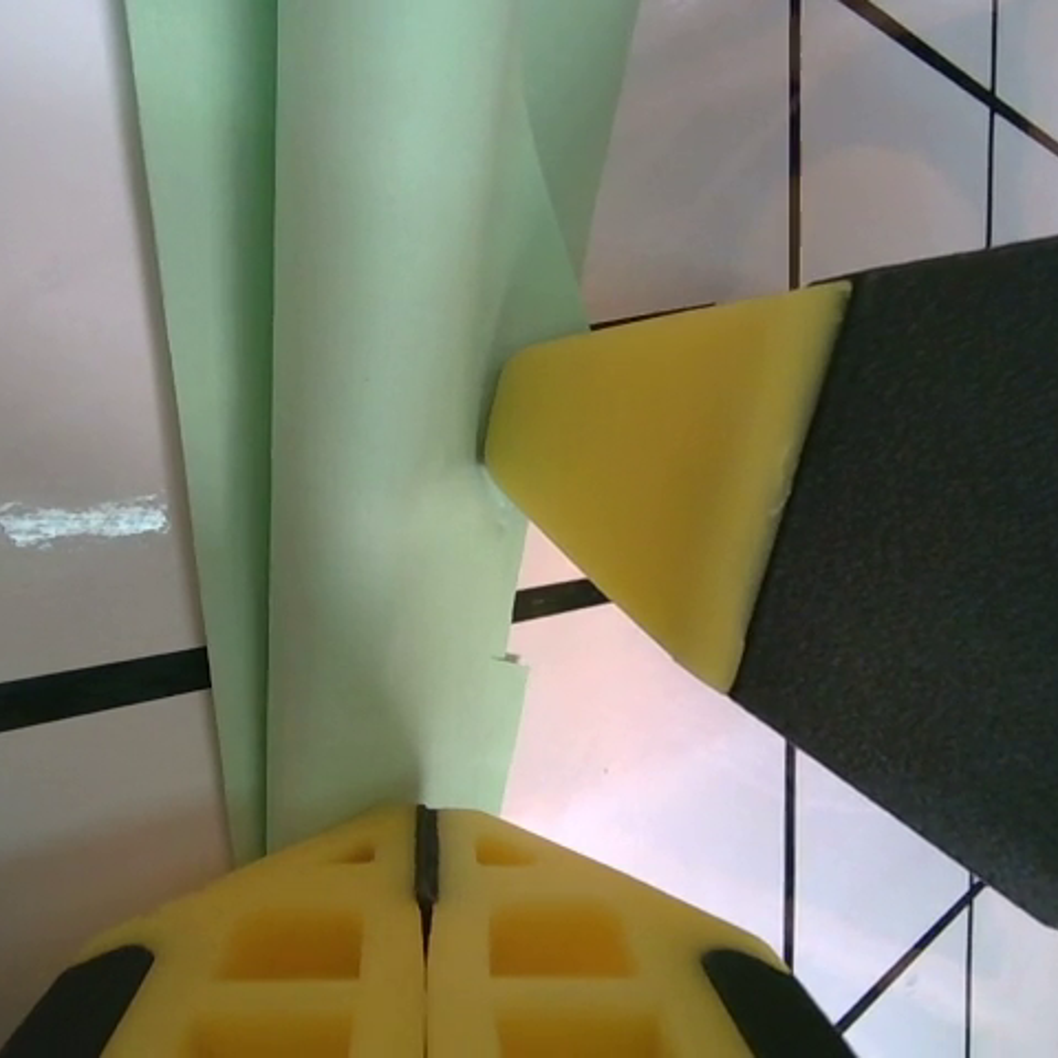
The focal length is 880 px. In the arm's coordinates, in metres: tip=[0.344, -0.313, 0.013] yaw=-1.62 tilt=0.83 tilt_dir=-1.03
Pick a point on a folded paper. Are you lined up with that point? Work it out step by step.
Folded paper: pixel (353, 331)
Going straight down, the gripper lands at: (398, 839)
Error right in the picture ≈ -0.013 m
Error up in the picture ≈ 0.053 m
Picture right, in the arm's axes = (cos(yaw), sin(yaw)) = (cos(-1.62), sin(-1.62)) = (-0.049, -0.999)
Picture up, in the arm's axes = (-sin(yaw), cos(yaw)) = (0.999, -0.049)
Move = error right × picture right + error up × picture up = -0.013 × (-0.049, -0.999) + 0.053 × (0.999, -0.049) = (0.054, 0.010) m
New position = tip + move = (0.344, -0.313) + (0.054, 0.010) = (0.398, -0.303) m
Length of the move = √(0.054² + 0.010²) = 0.055 m
Lined up (within 0.02 m)? 0.055 ≥ 0.02, so no
